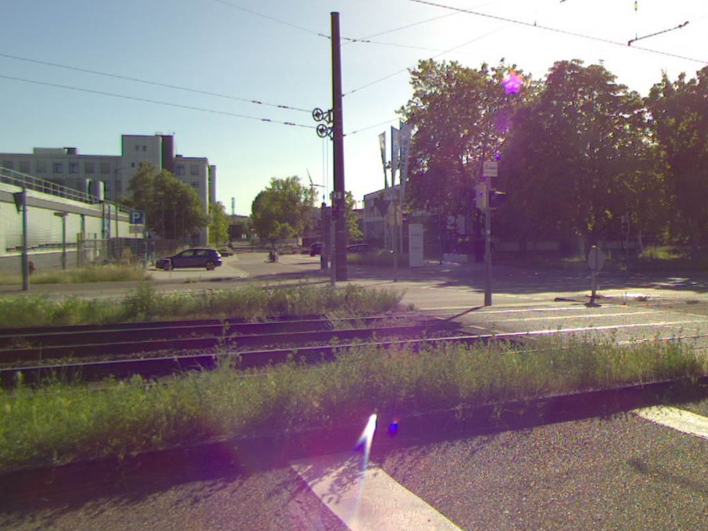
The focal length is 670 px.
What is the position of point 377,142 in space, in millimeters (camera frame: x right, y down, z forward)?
(1960, -9445, 53666)

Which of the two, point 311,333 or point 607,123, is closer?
point 311,333

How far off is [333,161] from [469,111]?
25.8m

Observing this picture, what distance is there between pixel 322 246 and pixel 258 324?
17.3 meters

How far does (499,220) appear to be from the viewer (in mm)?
50025

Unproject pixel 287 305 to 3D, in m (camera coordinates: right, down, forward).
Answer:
(-1.20, 0.71, 13.01)

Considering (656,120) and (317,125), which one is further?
(656,120)

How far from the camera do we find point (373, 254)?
47290 millimetres

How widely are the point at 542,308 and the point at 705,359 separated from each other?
659 cm

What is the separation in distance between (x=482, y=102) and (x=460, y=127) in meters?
5.24

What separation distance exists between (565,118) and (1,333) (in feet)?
113

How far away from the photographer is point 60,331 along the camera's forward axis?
10.7 m

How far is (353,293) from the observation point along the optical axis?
45.8ft

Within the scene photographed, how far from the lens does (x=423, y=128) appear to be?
5968 centimetres

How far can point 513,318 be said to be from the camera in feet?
38.2

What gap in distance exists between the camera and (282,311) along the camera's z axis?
42.0ft

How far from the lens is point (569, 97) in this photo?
1559 inches

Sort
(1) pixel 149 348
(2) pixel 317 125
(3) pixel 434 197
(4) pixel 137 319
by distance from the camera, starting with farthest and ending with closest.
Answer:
(3) pixel 434 197 → (2) pixel 317 125 → (4) pixel 137 319 → (1) pixel 149 348

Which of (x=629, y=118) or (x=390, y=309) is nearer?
(x=390, y=309)

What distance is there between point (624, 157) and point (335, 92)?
772 inches

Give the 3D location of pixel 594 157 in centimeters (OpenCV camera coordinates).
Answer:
(1406, -607, 3742)

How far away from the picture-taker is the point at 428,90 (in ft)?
183

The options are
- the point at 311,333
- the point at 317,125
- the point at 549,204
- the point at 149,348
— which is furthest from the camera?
the point at 549,204
